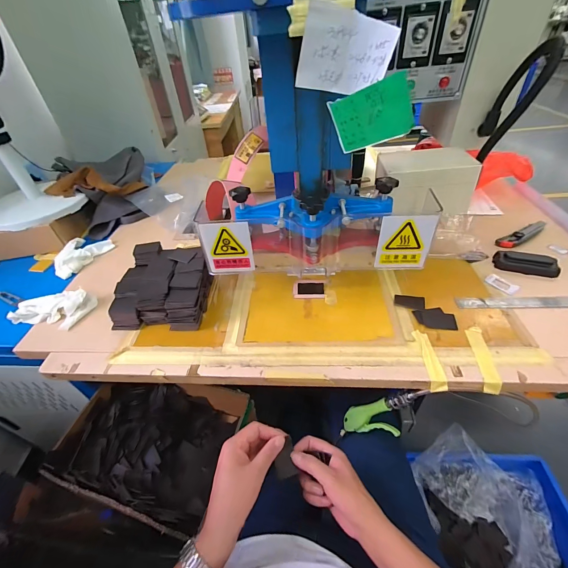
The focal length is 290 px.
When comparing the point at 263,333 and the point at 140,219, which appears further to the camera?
the point at 140,219

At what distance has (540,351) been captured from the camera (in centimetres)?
48.3

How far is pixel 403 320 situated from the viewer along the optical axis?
550 millimetres

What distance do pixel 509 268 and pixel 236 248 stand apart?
1.883ft

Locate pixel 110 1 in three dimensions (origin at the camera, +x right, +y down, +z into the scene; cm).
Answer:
(-61.1, -99.4, 100.9)

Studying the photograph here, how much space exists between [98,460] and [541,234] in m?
1.105

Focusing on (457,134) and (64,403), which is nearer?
(457,134)

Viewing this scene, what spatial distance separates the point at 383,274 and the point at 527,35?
455mm

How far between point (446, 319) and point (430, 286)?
88 mm

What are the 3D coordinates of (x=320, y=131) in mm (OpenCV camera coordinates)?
(50, -213, 408)

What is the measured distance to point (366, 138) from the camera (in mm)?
371

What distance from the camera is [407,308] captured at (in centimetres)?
57.2

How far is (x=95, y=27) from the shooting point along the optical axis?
1.060 meters

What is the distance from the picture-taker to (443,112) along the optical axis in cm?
64.5

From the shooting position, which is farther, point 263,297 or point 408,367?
point 263,297

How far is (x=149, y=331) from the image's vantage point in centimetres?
57.1

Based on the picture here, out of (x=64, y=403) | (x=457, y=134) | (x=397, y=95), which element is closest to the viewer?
(x=397, y=95)

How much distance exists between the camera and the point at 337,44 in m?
0.310

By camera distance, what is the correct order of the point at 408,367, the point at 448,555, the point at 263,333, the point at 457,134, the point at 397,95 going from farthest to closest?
the point at 448,555
the point at 457,134
the point at 263,333
the point at 408,367
the point at 397,95

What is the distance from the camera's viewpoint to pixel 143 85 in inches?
47.49

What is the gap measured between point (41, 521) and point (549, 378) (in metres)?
0.920

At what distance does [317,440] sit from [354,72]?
1.683 ft

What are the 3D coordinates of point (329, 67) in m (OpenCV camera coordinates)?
(0.050, -0.241, 0.327)
